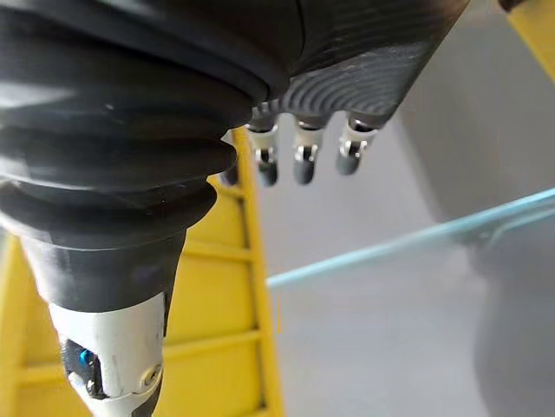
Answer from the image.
> So which is further, the point at <442, 258> or the point at <536, 273>? Tell me briefly.
The point at <442, 258>, by depth.
> What's the z-distance of the point at <486, 398> from the camera? Tell me briefly.
Estimated at 22.8 inches.
> How far back from the lens is the point at <438, 195>? Tell me briefly.
27.5 inches or so.
> closer one? the point at <345, 162> / the point at <482, 397>
Answer in a sentence.
The point at <345, 162> is closer to the camera.
> The point at <547, 206> — depth? Answer in a sentence.
I'd estimate 22.0 inches.
> Taking depth into account, what's the distance between the point at <536, 273> and the point at <547, 206>? Tell me briefly.
About 5.8 inches apart.
> how far apart the point at <438, 195> and the point at <482, 397>
Answer in a sentence.
That's roughly 18.9 inches.
